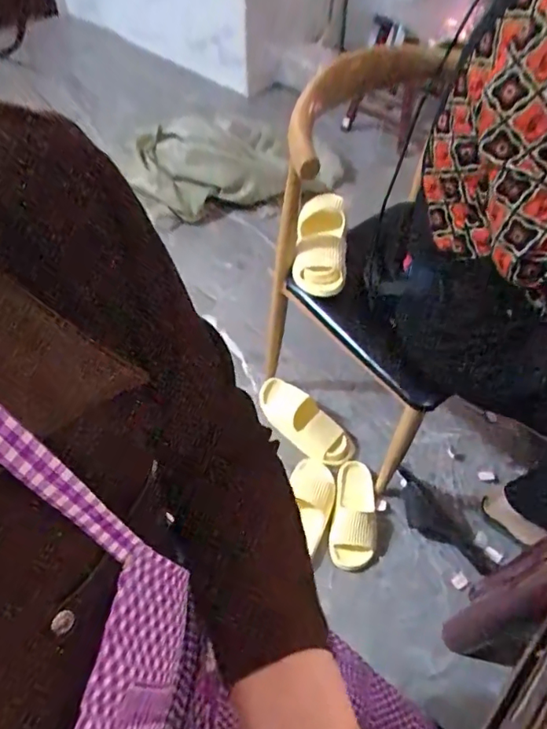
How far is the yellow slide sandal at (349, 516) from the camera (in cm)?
117.5
